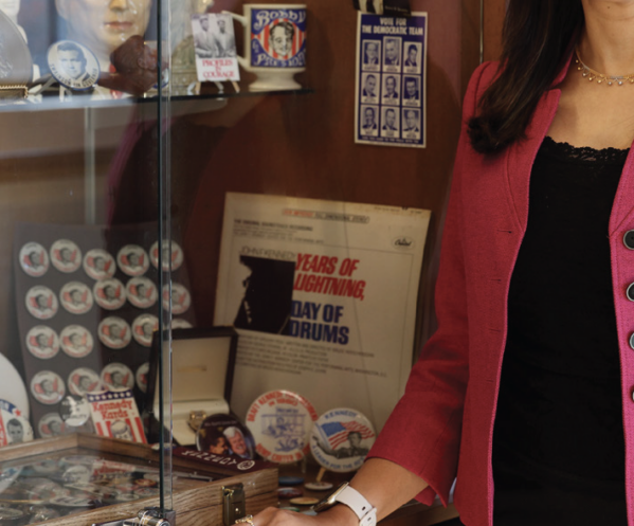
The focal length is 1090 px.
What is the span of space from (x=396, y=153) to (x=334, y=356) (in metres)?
0.38

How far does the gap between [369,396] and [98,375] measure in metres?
0.51

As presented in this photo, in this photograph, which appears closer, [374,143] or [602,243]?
[602,243]

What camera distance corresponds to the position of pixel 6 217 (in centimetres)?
168

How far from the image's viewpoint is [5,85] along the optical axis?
1.55 meters

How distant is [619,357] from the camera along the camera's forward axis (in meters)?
1.39

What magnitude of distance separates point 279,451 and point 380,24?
77 cm

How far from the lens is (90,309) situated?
1.70m

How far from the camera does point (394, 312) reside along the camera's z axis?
193cm

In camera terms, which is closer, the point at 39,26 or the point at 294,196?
the point at 39,26

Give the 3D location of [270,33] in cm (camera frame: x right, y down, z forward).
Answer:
(-8, -40, 190)

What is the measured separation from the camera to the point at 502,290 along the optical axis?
4.78 feet

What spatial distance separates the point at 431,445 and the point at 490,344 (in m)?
0.20

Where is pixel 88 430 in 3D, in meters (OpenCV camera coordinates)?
(-0.35, 0.25, 1.66)

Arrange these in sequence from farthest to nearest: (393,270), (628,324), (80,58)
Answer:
(393,270)
(80,58)
(628,324)

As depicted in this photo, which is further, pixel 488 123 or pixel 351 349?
pixel 351 349

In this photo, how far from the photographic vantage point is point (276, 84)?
6.34 ft

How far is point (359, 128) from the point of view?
197 cm

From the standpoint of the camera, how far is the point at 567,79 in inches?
60.5

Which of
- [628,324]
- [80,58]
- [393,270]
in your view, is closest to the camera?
[628,324]

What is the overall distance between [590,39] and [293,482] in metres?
0.86

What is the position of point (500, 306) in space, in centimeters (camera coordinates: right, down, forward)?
(24, 6, 146)

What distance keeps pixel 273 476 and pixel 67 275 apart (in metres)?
0.45
